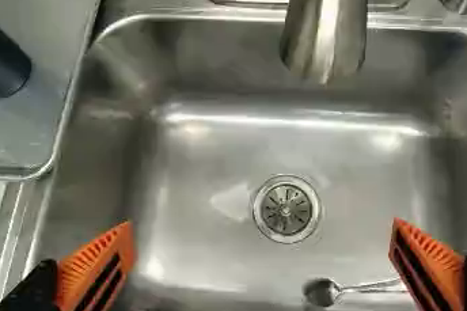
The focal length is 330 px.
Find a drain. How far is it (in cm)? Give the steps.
Position in the image: (284, 203)
Edge pixels: (286, 175), (286, 242)
Apparent span = 242 - 175 = 67 px
True span ≈ 11.0 cm
Depth = focal length * true span / apparent span = 330 * 11.0 / 67 = 54.2 cm
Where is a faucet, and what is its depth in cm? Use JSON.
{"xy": [323, 40], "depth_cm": 17.9}
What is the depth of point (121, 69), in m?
0.45
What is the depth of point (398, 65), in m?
0.46
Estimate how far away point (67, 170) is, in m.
0.37
